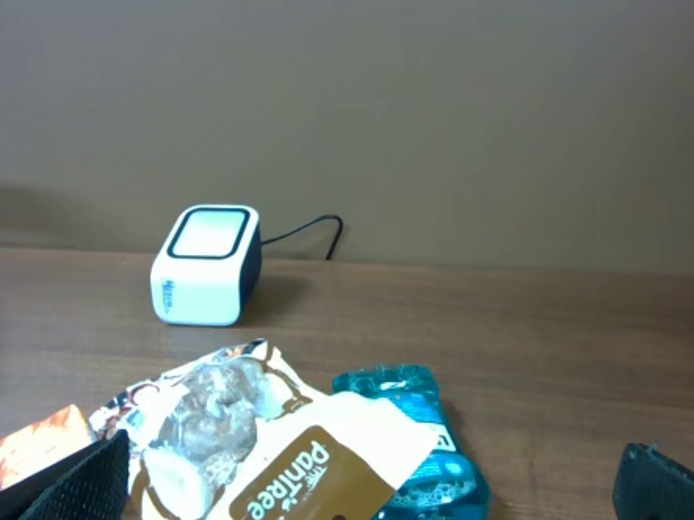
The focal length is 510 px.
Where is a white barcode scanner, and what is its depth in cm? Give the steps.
Pixel: (207, 265)
Endpoints: (152, 265), (260, 265)
Span in pixels = 260 - 152 = 108 px
Actual span ≈ 10.5 cm
Depth = focal length * actual span / span in pixels = 510 * 10.5 / 108 = 49.6 cm
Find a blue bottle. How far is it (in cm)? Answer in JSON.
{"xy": [436, 508], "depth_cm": 27.0}
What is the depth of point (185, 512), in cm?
28.3
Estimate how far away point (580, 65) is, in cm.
51.0
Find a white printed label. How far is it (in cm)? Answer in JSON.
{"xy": [444, 445], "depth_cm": 30.4}
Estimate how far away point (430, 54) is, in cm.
52.3
